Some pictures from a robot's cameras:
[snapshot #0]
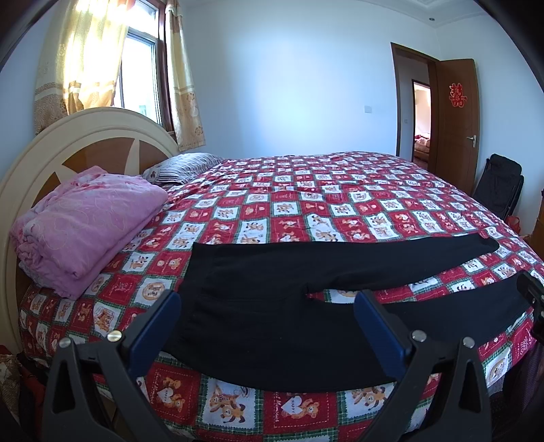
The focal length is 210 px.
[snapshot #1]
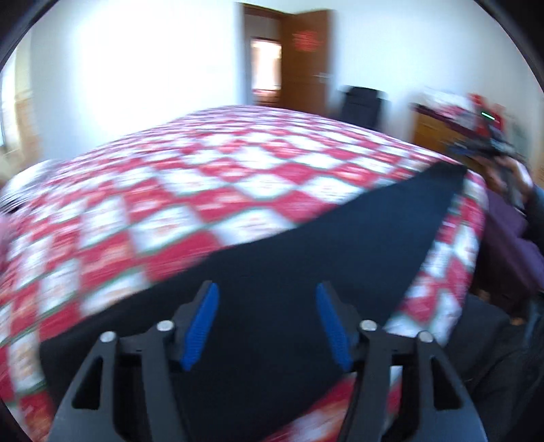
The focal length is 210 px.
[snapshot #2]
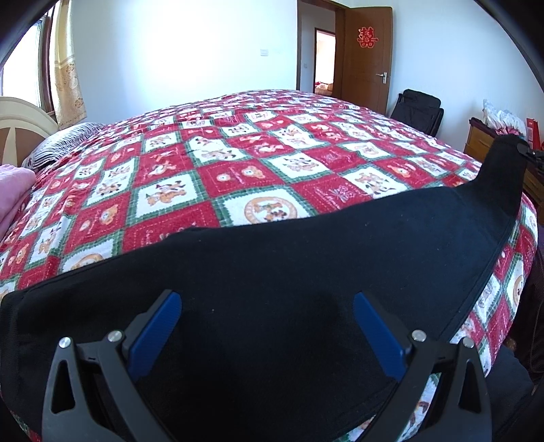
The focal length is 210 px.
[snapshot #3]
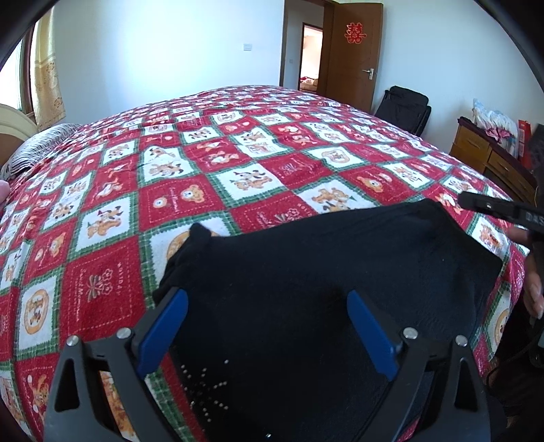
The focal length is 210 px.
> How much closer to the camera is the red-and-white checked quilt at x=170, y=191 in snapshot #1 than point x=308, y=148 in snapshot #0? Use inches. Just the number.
76.8
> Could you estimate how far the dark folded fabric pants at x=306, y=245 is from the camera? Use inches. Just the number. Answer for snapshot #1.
9.1
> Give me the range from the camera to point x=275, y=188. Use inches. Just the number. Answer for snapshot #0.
32.1
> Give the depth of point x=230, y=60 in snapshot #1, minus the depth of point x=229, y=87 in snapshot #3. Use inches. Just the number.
26.3
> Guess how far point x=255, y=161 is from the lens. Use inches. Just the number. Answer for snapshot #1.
19.0
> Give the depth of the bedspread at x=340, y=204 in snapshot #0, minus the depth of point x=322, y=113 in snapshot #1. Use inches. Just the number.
-68.8
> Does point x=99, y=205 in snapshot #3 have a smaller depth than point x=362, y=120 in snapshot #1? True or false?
true
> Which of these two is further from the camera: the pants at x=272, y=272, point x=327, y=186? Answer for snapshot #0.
point x=327, y=186
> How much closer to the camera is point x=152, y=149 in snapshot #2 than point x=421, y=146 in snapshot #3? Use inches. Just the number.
3.8
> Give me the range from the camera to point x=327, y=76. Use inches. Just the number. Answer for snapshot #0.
72.5
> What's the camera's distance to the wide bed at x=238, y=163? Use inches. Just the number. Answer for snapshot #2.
11.5
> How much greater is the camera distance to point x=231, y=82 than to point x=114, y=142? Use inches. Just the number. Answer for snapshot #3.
58.4
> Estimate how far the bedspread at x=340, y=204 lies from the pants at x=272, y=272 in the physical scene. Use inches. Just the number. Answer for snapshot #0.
16.6
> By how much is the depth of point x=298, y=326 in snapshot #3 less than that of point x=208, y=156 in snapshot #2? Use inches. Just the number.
8.6
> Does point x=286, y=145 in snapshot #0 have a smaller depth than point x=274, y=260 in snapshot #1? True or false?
false
